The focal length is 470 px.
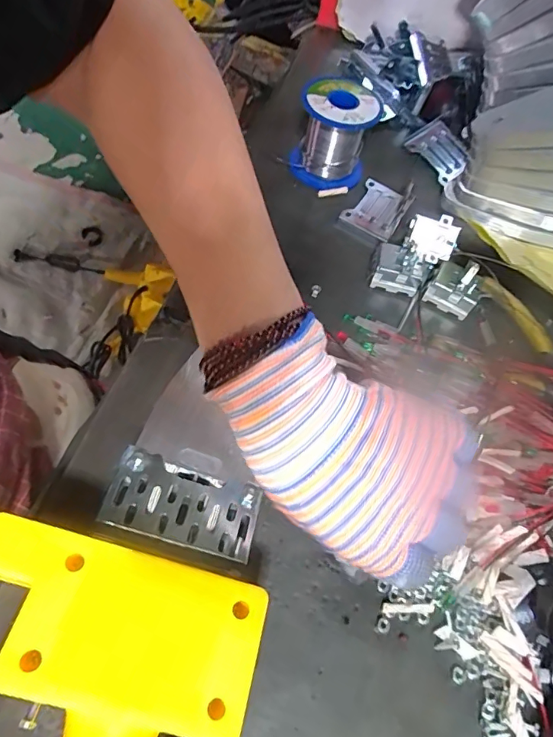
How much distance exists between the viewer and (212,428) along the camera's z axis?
271 mm

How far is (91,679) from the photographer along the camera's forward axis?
0.192 m

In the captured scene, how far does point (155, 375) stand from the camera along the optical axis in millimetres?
304

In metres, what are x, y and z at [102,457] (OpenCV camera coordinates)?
(-0.101, 0.051, 0.277)

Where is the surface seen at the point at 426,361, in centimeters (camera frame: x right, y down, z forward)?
(10.2, -0.5, 31.9)

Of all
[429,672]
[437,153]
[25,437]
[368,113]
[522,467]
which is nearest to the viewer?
[429,672]

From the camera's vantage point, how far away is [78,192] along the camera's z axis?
1.361 m

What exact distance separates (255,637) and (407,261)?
0.863ft

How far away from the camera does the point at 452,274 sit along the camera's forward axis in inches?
13.94

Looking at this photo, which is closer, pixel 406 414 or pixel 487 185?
pixel 406 414

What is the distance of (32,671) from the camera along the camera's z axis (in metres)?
0.186

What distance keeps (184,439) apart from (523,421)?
0.210 meters

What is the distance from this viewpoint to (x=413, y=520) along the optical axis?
21.0 centimetres

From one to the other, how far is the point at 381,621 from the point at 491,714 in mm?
68

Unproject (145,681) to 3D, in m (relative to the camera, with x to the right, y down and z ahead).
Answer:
(-0.053, 0.127, 0.196)

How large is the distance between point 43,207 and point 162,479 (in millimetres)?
1367

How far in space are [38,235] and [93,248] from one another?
17.4 centimetres

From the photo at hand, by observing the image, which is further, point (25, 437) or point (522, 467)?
point (25, 437)

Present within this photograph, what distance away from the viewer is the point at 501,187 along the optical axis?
1.235 feet

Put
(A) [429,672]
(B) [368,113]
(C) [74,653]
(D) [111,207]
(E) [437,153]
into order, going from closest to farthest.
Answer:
1. (C) [74,653]
2. (A) [429,672]
3. (B) [368,113]
4. (E) [437,153]
5. (D) [111,207]

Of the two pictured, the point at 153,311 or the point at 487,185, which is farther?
the point at 153,311

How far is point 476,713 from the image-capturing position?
0.244 m

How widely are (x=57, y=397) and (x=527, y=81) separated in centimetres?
47.8
